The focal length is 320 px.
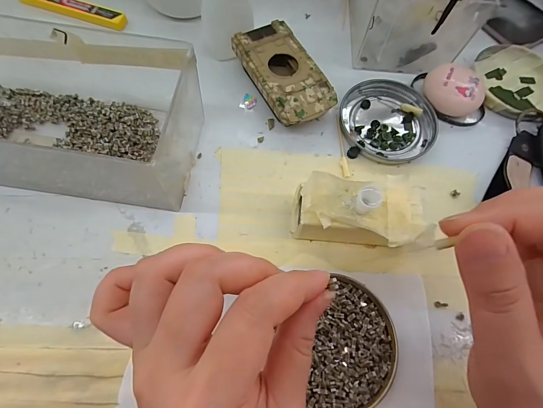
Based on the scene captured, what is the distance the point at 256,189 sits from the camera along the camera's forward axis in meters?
0.242

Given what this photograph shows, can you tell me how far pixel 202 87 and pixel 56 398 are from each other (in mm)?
241

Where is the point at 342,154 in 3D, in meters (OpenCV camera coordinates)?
(0.056, -0.039, 0.256)

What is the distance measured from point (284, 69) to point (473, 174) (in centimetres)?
17.7

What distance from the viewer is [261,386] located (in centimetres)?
13.9

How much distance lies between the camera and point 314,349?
0.194 m

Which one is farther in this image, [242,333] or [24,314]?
[24,314]

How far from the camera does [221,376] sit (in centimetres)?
10.9

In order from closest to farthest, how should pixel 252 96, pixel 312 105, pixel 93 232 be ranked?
pixel 93 232 → pixel 312 105 → pixel 252 96

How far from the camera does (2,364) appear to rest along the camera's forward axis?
0.603 ft

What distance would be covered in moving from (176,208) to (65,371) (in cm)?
11.5

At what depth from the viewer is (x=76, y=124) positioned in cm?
24.6

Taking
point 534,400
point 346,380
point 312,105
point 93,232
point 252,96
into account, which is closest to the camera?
point 534,400

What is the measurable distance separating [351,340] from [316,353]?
0.92 inches

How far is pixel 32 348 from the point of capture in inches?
7.50

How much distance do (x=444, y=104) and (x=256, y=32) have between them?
0.546 ft

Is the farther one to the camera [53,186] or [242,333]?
[53,186]

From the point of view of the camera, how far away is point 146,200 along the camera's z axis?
223 mm

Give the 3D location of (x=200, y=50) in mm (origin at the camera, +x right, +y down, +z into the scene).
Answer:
(-65, -141, 296)

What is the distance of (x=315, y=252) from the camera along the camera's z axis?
0.740 ft

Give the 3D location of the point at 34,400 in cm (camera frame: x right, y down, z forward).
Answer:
(-12.9, 10.7, 17.5)

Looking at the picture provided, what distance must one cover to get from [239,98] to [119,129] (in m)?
0.100

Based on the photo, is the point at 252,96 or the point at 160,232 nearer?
the point at 160,232
